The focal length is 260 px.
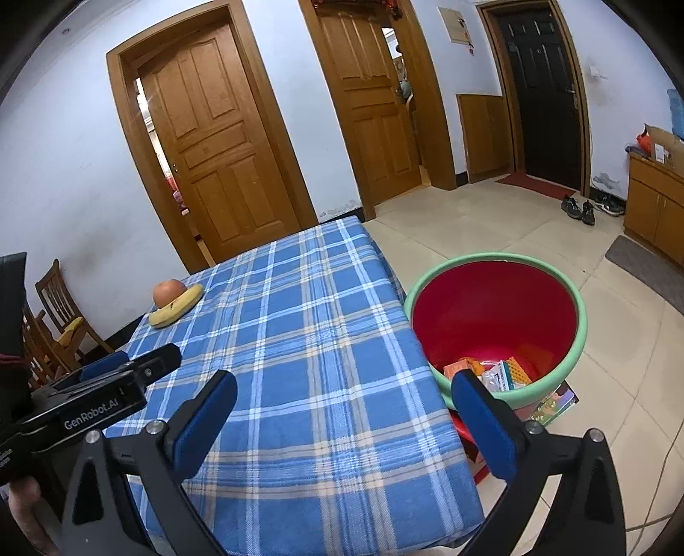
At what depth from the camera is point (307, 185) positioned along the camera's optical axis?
165.2 centimetres

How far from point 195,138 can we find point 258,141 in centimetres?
49.9

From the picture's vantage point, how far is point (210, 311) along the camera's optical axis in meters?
0.42

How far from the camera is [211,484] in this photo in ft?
0.58

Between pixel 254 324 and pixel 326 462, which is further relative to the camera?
pixel 254 324

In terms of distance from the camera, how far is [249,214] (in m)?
1.86

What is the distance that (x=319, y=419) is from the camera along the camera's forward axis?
8.58 inches

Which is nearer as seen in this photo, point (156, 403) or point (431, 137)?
point (156, 403)

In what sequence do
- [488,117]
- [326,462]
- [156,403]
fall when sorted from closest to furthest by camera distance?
[326,462]
[156,403]
[488,117]

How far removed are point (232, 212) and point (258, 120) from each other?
28.76 inches

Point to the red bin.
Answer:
(577,317)

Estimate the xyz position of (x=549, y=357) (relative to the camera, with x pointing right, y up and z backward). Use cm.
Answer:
(33.3, -9.7, -31.6)

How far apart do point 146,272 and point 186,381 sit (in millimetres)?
1661

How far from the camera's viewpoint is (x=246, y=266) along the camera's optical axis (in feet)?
1.69

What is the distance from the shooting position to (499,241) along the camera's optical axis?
130.4 cm

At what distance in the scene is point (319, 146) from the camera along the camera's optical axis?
60.59 inches

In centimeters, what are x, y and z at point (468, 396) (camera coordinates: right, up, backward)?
(5.0, -4.0, -9.1)

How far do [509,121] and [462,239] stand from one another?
184.4 centimetres
